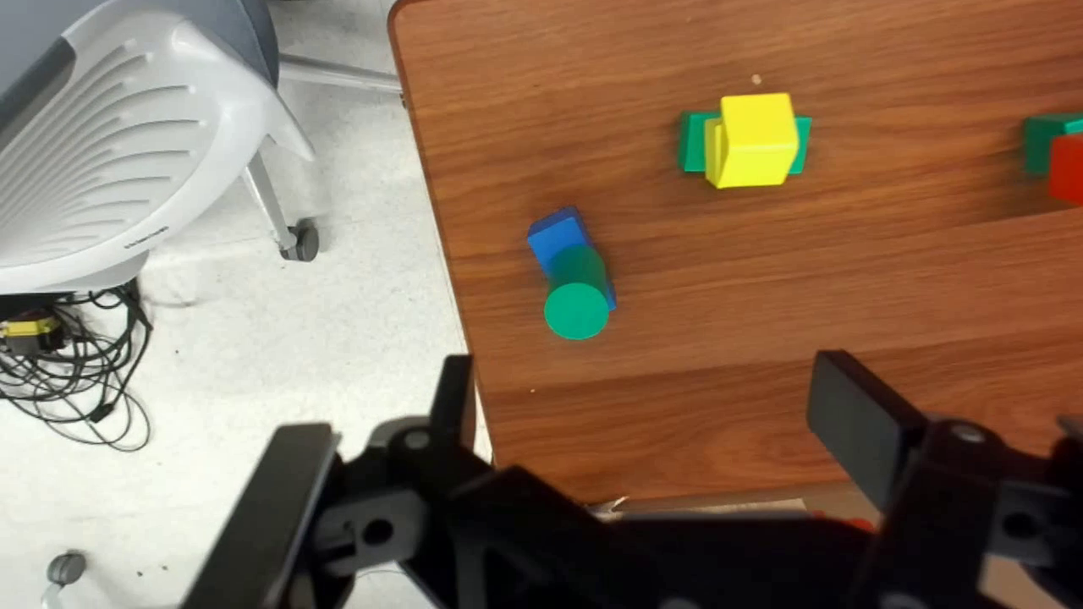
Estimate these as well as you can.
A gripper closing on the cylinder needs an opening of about 2.5 cm.
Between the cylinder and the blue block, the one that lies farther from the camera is the blue block.
